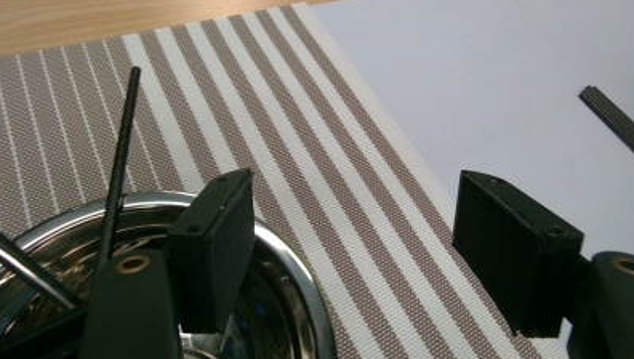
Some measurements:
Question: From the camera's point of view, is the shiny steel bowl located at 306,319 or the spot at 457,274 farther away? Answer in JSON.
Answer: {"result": "spot at 457,274"}

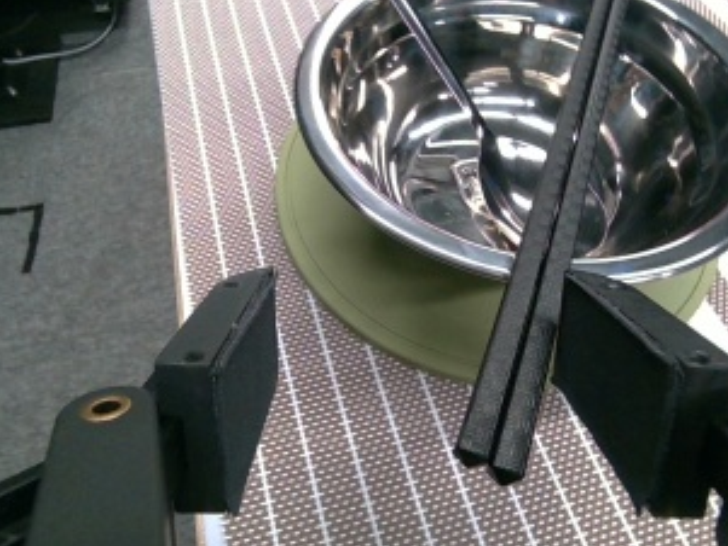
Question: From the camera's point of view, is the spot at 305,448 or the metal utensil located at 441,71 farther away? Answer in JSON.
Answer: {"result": "metal utensil located at 441,71"}

